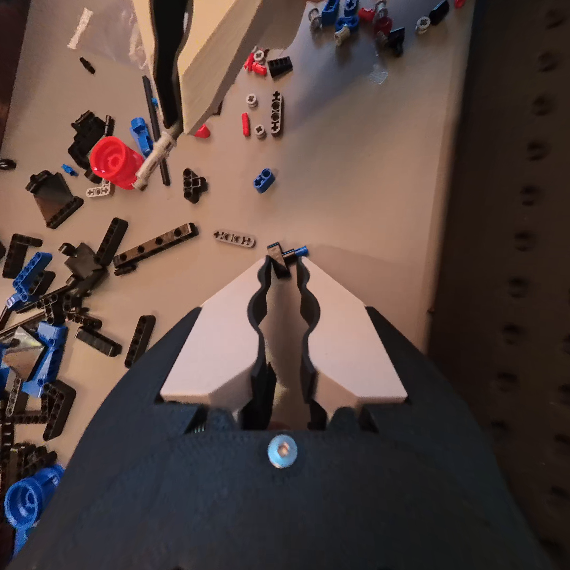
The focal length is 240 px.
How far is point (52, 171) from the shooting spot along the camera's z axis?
0.690 ft

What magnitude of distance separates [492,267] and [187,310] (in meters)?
0.180

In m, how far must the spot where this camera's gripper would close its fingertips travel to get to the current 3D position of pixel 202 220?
0.072

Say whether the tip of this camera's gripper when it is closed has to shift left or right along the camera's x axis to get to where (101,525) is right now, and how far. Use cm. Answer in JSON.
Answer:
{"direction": "left", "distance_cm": 3.1}

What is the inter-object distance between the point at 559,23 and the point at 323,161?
0.123 metres

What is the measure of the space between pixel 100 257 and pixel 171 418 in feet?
0.579

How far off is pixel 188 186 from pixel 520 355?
8.47 inches

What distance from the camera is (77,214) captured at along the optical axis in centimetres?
20.1

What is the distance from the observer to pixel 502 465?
4.20 inches

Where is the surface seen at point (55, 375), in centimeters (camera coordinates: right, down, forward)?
(-18.3, 7.2, 19.1)

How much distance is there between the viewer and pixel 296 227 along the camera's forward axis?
15.8cm

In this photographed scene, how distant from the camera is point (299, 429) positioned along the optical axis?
14.7 cm

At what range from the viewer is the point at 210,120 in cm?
17.9

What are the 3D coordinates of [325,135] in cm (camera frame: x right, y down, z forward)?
(2.7, -9.9, 15.9)

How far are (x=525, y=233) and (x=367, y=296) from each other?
7.7 centimetres

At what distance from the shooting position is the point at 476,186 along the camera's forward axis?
0.122 m

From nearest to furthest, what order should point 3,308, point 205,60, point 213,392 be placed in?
point 213,392, point 205,60, point 3,308

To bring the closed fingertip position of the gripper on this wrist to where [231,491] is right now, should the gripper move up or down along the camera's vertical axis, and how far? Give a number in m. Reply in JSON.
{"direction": "down", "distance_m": 0.053}

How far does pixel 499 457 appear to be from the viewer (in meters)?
0.107

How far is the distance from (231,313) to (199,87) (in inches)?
3.57

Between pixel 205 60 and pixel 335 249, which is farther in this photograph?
pixel 335 249

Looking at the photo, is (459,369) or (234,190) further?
(234,190)

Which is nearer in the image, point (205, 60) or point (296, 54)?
point (205, 60)

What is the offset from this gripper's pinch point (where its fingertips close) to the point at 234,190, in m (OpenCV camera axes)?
(-0.036, -0.052, 0.019)

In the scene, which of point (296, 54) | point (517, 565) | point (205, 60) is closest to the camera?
point (517, 565)

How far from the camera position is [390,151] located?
0.148 m

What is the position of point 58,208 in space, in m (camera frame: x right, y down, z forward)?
(-0.190, -0.064, 0.201)
